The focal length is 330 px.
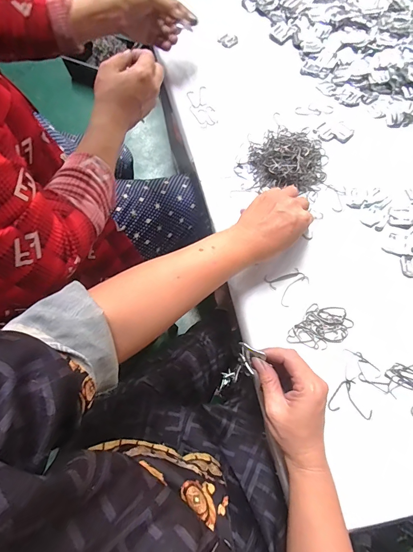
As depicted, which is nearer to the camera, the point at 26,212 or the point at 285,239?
the point at 26,212

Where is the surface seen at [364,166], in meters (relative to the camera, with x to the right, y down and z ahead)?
(0.241, -0.167, 0.506)

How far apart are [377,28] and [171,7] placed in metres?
0.358

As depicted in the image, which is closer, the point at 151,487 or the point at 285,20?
the point at 151,487

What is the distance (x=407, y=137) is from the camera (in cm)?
52.7

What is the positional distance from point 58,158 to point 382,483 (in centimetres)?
52.8

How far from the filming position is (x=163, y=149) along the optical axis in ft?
5.317

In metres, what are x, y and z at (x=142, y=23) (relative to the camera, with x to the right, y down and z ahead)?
(-0.106, -0.417, 0.550)

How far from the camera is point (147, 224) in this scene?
0.571 meters

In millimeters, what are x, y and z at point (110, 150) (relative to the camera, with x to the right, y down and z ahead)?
(-120, -158, 417)

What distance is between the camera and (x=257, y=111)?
55.9 cm

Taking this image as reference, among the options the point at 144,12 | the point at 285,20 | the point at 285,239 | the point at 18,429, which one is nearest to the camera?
the point at 18,429

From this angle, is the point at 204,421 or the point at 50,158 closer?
the point at 50,158

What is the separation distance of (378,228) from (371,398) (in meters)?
0.230

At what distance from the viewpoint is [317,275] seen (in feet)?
1.447

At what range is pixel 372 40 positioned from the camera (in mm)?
578

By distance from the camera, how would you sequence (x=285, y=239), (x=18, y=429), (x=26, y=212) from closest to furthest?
(x=18, y=429) < (x=26, y=212) < (x=285, y=239)

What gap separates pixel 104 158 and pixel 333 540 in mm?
460

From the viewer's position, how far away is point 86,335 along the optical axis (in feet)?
0.863

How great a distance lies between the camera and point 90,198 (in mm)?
370

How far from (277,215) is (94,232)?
20.9 centimetres

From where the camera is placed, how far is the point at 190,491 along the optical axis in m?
0.333

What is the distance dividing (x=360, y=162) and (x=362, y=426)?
0.374 metres
